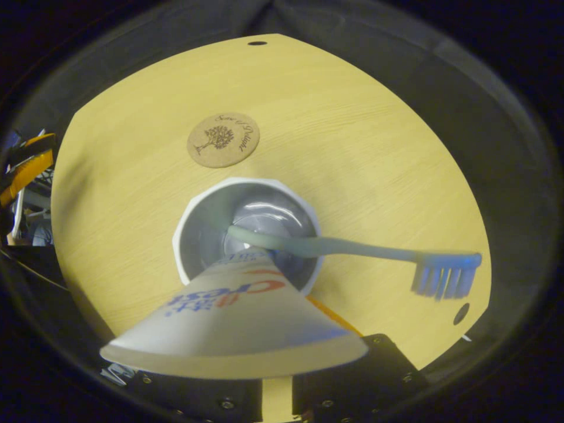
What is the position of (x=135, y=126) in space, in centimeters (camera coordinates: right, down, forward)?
(-25.0, -17.0, 21.9)

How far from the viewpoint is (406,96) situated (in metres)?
0.295

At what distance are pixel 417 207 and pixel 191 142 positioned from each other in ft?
1.067

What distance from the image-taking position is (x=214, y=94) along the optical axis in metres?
0.240

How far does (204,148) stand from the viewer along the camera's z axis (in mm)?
212

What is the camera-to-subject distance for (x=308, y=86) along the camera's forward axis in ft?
0.839

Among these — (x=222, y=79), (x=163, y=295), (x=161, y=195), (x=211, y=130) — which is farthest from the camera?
(x=222, y=79)

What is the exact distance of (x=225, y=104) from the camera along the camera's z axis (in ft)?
0.771

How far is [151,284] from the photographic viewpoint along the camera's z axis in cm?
17.0

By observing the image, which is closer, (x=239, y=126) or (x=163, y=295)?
(x=163, y=295)

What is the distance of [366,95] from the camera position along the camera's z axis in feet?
0.868

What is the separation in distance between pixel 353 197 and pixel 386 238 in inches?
2.83

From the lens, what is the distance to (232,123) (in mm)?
224

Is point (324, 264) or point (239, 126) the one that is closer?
point (324, 264)

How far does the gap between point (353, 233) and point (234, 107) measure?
0.836 ft

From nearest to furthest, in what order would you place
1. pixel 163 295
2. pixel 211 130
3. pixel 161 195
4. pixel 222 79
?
pixel 163 295 → pixel 161 195 → pixel 211 130 → pixel 222 79

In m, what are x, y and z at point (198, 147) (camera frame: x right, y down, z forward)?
(-0.105, -0.093, 0.212)

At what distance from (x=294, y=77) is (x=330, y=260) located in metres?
0.342

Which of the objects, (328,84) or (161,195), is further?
(328,84)

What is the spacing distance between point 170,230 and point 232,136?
0.151 metres

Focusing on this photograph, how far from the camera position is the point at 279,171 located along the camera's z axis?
0.214 metres

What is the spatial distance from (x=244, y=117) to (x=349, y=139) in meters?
0.149

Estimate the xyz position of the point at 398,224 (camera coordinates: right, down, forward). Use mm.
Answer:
(149, 17, 209)
